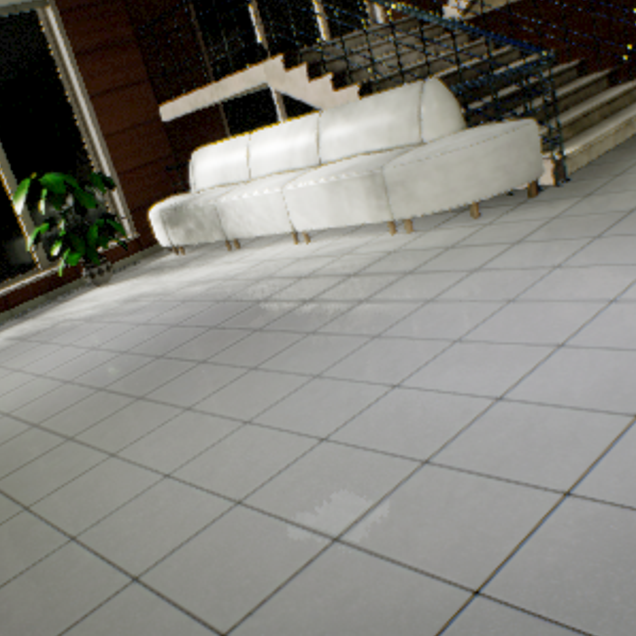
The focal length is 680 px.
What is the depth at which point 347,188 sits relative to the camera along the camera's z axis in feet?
20.2

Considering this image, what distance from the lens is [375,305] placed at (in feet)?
14.5

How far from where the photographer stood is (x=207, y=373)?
159 inches

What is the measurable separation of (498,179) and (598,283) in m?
2.11

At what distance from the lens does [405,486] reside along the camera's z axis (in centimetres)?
243

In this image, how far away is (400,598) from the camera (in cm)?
190

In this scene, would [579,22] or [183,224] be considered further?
[579,22]

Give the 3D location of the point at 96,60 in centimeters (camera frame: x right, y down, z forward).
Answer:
(-282, -322, 849)

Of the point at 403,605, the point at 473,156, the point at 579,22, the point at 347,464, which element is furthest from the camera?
the point at 579,22

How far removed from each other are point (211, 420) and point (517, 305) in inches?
66.9

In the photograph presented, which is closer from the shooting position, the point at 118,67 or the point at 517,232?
the point at 517,232

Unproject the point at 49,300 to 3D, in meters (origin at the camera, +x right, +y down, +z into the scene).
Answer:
(-3.27, -0.20, 7.87)

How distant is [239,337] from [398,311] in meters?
1.07

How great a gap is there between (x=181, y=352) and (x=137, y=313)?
164 cm

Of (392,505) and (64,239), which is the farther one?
(64,239)

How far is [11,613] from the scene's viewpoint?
2.19 metres

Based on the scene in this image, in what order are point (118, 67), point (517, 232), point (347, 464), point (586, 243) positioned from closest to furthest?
1. point (347, 464)
2. point (586, 243)
3. point (517, 232)
4. point (118, 67)

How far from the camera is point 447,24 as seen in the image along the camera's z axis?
20.8 feet

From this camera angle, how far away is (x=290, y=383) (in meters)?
3.56

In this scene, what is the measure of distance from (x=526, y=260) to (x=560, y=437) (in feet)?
7.00

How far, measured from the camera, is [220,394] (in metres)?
3.67

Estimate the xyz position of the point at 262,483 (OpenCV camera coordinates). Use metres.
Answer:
(-0.23, 0.66, 2.66)

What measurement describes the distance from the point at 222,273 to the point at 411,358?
3504 mm
